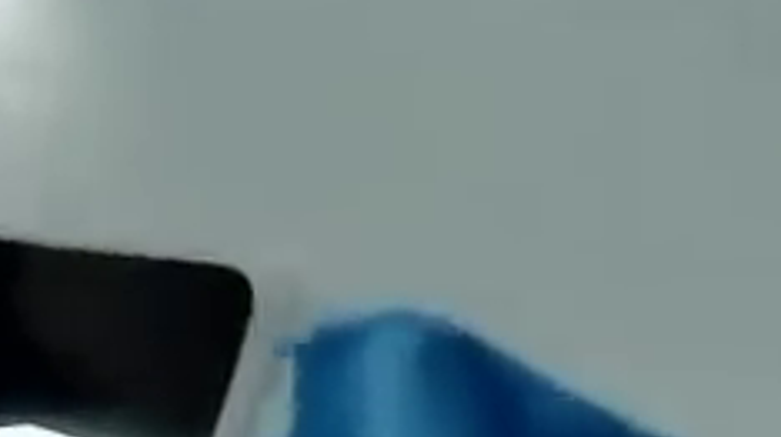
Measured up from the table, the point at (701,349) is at 0.0 centimetres.
